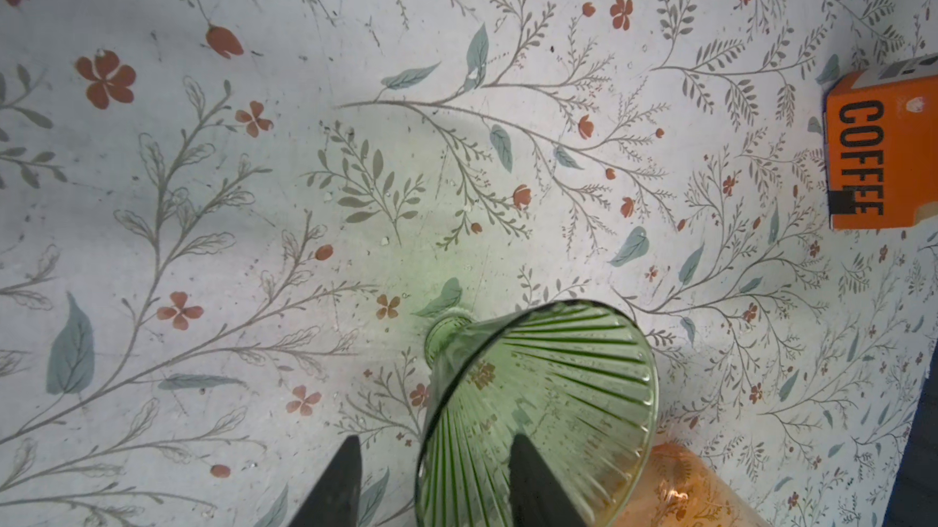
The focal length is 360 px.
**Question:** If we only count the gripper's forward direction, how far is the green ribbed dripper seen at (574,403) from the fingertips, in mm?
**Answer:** 49 mm

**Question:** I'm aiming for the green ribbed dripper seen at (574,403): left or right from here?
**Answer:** right

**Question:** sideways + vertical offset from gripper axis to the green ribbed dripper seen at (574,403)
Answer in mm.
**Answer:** 62 mm to the right, 37 mm down

